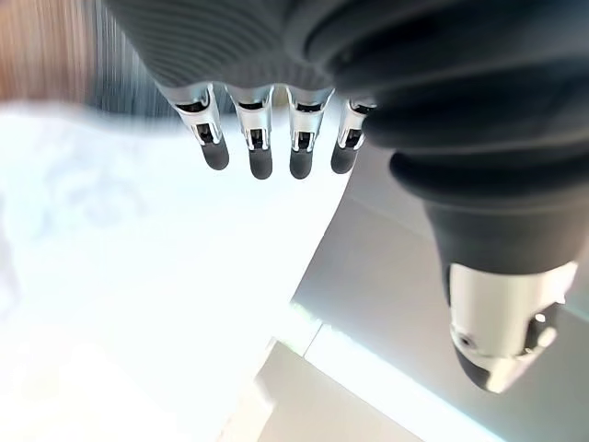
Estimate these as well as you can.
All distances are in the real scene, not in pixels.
[INFO] dist the spot at pixel (382, 127) to the spot at pixel (434, 203): 1.1 in
[INFO] the spot at pixel (479, 273) compared to the spot at pixel (382, 127), nearer: the spot at pixel (382, 127)
[INFO] the spot at pixel (434, 203) depth from viewpoint: 3.2 in
